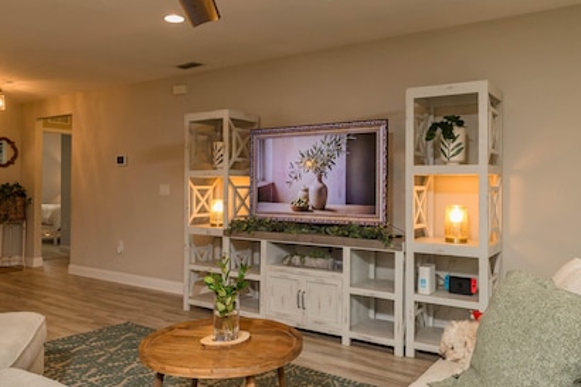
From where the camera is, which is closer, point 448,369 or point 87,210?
point 448,369

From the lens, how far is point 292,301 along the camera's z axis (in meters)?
4.11

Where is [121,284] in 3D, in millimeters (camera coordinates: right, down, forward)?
(-2057, 1100, 5972)

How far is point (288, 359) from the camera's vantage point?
7.15ft

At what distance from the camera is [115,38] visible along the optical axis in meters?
4.13

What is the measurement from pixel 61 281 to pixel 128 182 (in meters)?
1.51

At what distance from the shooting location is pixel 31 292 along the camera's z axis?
18.0ft

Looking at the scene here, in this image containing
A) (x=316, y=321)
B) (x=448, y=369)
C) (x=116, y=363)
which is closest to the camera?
(x=448, y=369)

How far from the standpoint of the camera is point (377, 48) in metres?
4.21

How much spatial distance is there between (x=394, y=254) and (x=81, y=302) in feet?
10.6

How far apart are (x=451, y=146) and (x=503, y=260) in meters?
0.94

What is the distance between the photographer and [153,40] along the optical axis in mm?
4171

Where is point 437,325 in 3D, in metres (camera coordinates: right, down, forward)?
(1.15, 1.03, 3.96)

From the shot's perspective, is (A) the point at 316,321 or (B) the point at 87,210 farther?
(B) the point at 87,210

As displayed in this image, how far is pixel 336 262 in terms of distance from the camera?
424 cm

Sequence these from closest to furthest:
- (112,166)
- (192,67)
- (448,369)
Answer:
(448,369), (192,67), (112,166)

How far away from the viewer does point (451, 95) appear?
361 cm

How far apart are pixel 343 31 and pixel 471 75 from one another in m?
1.03

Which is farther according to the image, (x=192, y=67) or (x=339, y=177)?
(x=192, y=67)

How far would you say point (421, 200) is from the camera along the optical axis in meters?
3.85

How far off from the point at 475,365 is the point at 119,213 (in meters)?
5.18

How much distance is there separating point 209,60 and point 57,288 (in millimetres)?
3201

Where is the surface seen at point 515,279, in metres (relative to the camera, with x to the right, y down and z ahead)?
(0.76, 0.29, 1.73)
